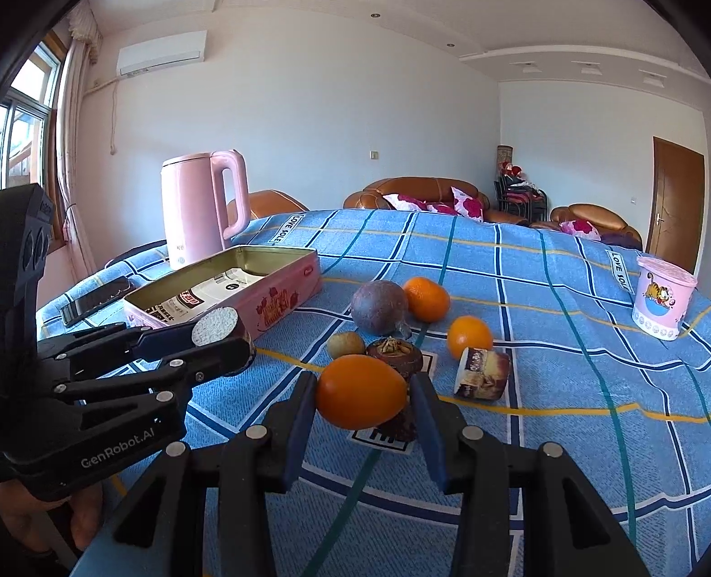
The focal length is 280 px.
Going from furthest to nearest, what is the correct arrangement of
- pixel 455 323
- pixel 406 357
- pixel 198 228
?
1. pixel 198 228
2. pixel 455 323
3. pixel 406 357

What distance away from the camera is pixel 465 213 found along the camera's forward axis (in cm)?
275.8

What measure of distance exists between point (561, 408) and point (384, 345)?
133 millimetres

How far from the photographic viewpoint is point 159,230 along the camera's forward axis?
73.45 inches

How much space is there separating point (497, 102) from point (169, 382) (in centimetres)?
512.1

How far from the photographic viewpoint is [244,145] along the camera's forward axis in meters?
2.032

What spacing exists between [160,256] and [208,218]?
169 mm

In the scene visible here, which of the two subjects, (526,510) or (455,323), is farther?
(455,323)

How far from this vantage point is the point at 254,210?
4.109 ft

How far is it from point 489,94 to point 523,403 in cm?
487.6

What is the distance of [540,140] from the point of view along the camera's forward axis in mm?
3051

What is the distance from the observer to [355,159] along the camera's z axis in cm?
261.2

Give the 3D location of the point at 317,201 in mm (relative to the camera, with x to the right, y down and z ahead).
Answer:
(-365, -836, 2563)

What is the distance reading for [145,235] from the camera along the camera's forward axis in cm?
180.0

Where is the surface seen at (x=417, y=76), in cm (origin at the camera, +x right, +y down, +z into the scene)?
(72.3, -259.0, 258.9)

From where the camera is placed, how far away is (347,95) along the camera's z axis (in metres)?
2.316

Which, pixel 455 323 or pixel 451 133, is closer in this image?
pixel 455 323

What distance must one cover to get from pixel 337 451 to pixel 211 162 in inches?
19.59

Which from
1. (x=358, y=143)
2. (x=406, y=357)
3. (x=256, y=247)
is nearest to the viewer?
(x=406, y=357)

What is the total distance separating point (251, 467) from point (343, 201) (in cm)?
279.9

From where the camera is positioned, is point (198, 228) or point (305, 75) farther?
point (305, 75)

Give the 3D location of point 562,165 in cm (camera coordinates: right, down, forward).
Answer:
(292.8, -183.6, 288.2)

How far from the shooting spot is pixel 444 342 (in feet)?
0.726
